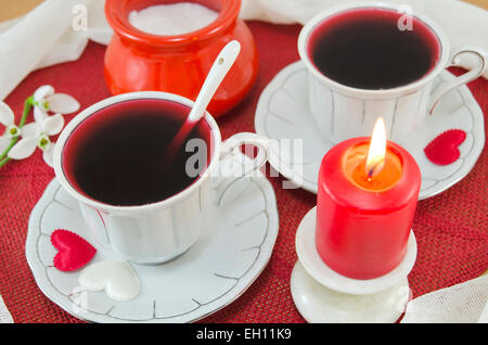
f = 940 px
[INFO] the red candle at <366, 205> vs the white cup with dark red tea at <148, 174> nearer: the red candle
[INFO] the red candle at <366, 205> span across: 4.9 centimetres
[INFO] the red candle at <366, 205> longest visible dimension: 8.1 centimetres
[INFO] the white saucer at <171, 279> overall length: 13.7 centimetres
[INFO] est. length of the small white heart at <112, 280>: 3.5 centimetres
[INFO] the white cup with dark red tea at <148, 174> width, estimated: 9.7 centimetres
[INFO] the white ceramic cup at <164, 215> real width: 9.3 centimetres
